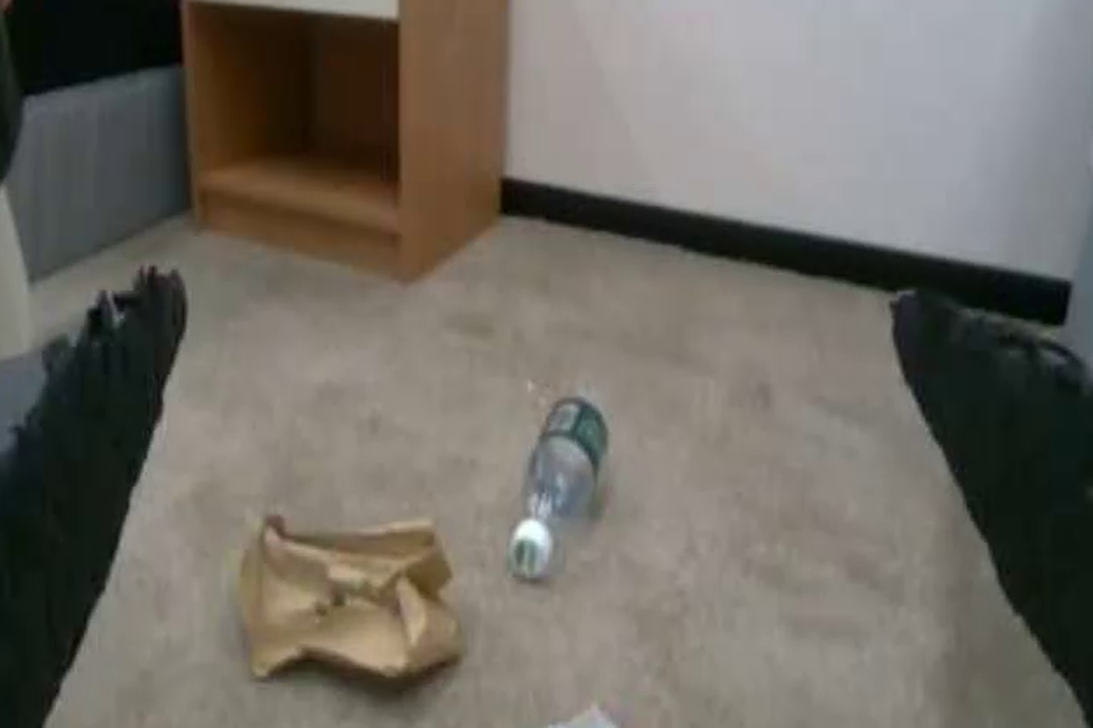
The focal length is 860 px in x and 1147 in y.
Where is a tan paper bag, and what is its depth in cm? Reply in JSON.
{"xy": [349, 599], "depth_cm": 60.6}
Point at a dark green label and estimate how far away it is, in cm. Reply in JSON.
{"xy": [577, 420], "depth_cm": 76.5}
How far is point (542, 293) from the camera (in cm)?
118.3
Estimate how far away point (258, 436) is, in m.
0.863
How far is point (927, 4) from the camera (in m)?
1.118
